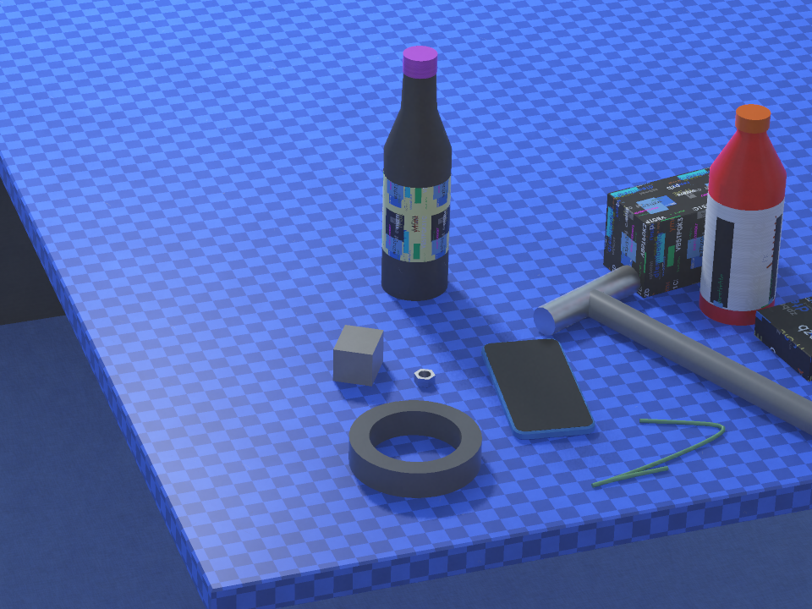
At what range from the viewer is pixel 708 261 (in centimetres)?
273.1

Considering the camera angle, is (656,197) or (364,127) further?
(364,127)

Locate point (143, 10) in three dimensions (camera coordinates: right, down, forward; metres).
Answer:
(-0.277, -0.310, 3.270)

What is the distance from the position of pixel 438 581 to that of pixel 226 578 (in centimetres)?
152.4

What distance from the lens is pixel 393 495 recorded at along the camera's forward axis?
250.4cm

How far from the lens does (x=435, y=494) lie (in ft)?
8.211

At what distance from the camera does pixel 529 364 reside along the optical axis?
2.665m

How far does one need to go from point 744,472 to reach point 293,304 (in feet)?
1.497

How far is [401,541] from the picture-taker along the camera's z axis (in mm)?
2449

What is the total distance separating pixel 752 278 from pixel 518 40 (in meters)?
0.598

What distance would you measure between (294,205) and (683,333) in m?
0.413

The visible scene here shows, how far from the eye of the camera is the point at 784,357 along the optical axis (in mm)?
2690

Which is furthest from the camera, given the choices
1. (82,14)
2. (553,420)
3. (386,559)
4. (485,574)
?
(485,574)

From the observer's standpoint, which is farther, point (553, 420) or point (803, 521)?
point (803, 521)

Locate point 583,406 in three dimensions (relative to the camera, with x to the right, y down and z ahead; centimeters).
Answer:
(14.9, 8.6, 260.9)

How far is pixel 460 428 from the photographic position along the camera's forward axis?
254.7cm

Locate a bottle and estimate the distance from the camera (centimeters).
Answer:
[743,223], 269.0 centimeters

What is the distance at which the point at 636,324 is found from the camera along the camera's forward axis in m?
2.699

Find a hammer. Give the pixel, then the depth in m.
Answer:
[668, 343], 2.675 m
